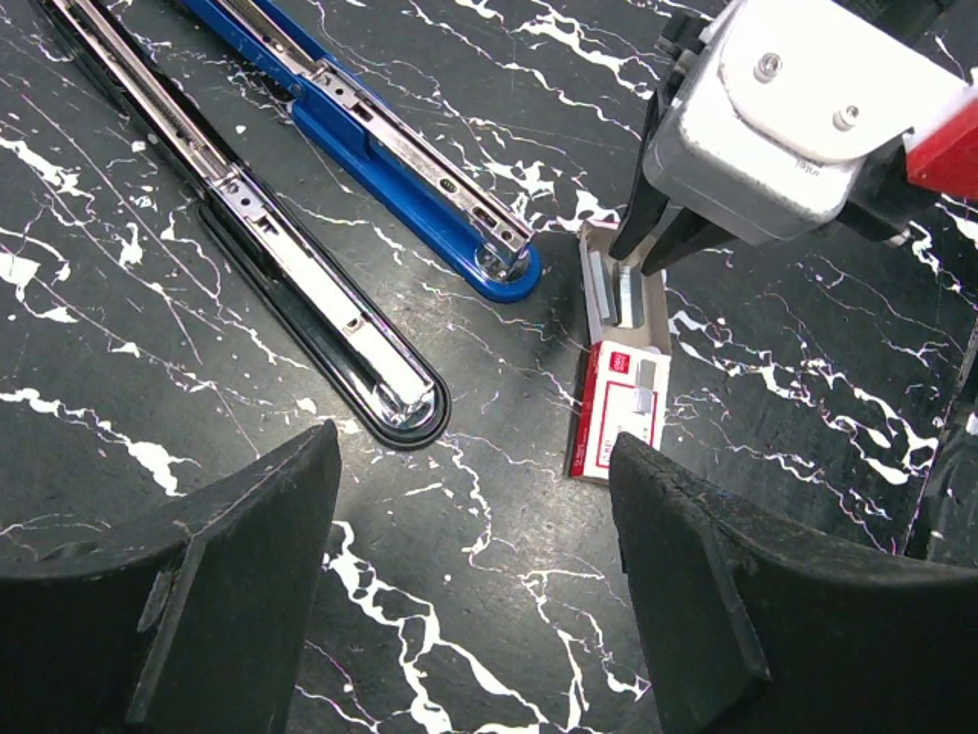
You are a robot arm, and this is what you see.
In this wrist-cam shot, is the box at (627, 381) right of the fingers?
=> yes
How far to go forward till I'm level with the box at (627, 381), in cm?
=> Approx. 10.4 centimeters.
